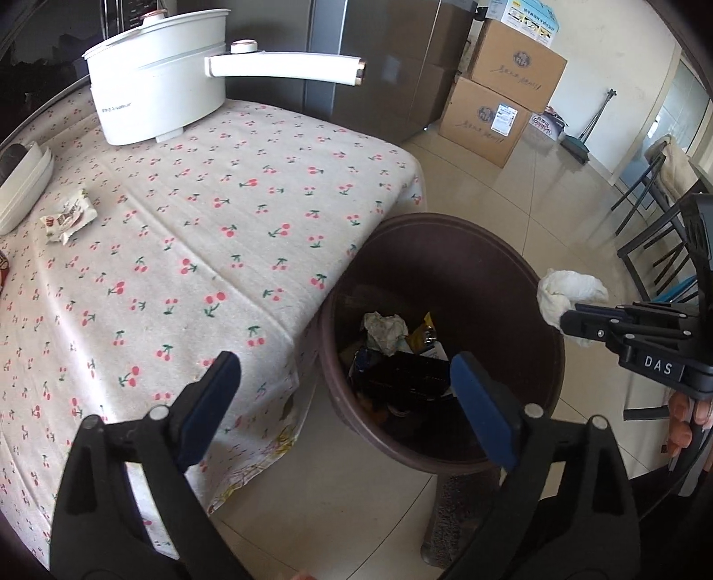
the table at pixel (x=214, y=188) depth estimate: 232 millimeters.
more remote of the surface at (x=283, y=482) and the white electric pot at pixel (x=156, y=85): The surface at (x=283, y=482).
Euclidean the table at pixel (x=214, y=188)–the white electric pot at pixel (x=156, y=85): 190 millimeters.
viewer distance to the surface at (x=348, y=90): 430 millimeters.
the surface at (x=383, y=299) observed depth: 406 millimeters.
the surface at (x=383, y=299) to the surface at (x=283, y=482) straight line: 345 millimeters.
